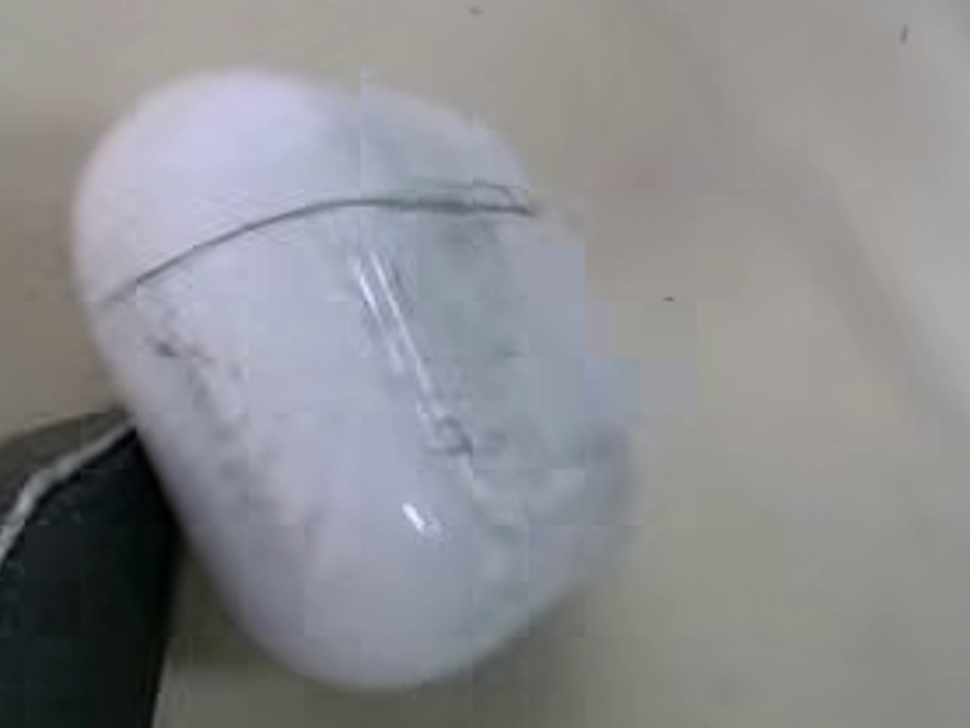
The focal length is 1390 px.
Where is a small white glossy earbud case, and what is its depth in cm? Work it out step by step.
Pixel: (362, 372)
Edge pixels: (224, 73), (512, 638)
Size in pixels = sqrt((512 - 224)^2 + (638 - 73)^2) = 634 px
Real size ≈ 4.2 cm
Distance = focal length * real size / size in pixels = 1390 * 4.2 / 634 = 9.2 cm
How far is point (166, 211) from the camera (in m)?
0.09
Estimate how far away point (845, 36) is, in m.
0.21
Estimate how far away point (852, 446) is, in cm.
16.4
